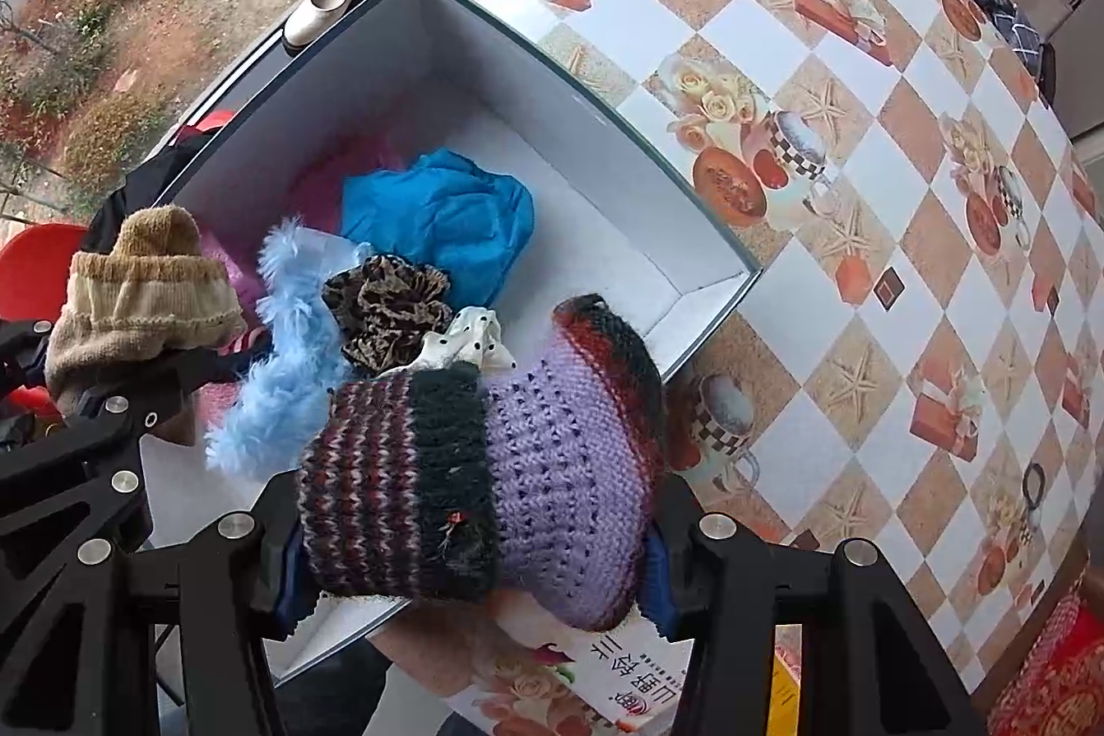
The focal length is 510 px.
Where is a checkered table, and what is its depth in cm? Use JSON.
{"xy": [883, 146], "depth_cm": 25.7}
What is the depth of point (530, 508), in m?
0.077
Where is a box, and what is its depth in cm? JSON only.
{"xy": [554, 137], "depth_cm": 24.7}
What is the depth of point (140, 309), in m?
0.117
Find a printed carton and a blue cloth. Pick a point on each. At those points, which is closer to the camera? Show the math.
Printed carton: at (595, 696), depth ≈ 18.7 cm
Blue cloth: at (438, 220), depth ≈ 22.5 cm
Depths: 18.7 < 22.5
Closer to the camera: printed carton
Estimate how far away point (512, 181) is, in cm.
25.4
